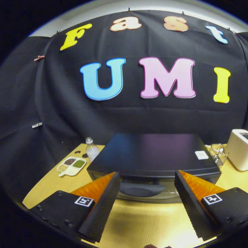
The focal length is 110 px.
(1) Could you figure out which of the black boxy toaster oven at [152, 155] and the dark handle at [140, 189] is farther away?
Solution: black boxy toaster oven
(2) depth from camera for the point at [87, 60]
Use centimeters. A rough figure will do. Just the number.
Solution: 65
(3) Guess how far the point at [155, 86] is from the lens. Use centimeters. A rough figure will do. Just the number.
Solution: 65
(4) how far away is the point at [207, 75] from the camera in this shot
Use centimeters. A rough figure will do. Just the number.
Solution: 54
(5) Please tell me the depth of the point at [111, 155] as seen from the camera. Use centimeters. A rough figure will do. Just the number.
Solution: 31
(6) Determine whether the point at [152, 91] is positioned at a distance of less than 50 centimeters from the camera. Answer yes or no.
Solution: No
